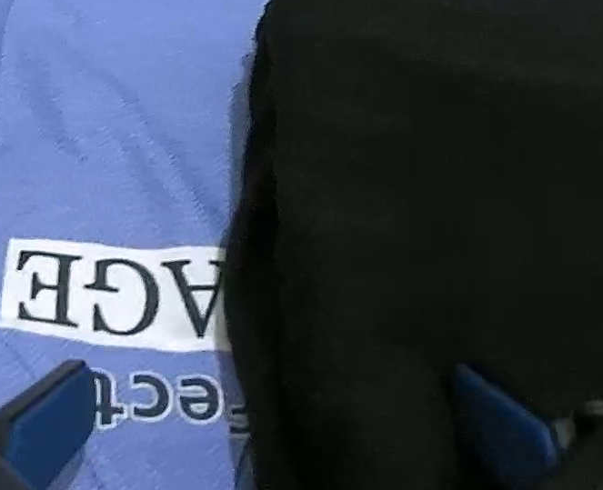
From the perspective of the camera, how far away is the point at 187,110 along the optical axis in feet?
0.812

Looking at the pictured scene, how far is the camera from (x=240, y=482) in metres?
0.182

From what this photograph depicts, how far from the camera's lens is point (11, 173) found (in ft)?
0.713

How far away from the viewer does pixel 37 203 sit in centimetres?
21.4

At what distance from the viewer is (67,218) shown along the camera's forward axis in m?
0.215

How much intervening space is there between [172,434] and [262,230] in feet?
0.217

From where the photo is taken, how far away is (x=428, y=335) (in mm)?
143

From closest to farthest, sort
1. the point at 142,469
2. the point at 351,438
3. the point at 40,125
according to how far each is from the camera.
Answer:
the point at 351,438, the point at 142,469, the point at 40,125

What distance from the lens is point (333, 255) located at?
0.155 m

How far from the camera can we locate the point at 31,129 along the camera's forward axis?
0.228 m

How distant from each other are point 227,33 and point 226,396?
154 mm

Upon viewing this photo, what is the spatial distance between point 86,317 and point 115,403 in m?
0.029

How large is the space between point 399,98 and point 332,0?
0.046 m

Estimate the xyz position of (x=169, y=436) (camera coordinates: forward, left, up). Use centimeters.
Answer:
(18.6, 3.7, -5.5)

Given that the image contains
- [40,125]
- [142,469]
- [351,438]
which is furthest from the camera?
[40,125]

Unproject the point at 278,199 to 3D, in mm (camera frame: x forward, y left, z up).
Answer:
(177, 6, 12)

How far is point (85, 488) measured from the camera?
0.171 m

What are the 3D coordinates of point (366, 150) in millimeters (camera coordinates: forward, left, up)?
(180, -17, 25)

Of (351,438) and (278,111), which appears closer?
(351,438)

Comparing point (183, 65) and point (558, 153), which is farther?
point (183, 65)

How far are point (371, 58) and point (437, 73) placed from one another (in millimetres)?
20

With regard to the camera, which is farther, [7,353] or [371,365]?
[7,353]

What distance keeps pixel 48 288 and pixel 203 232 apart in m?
0.054
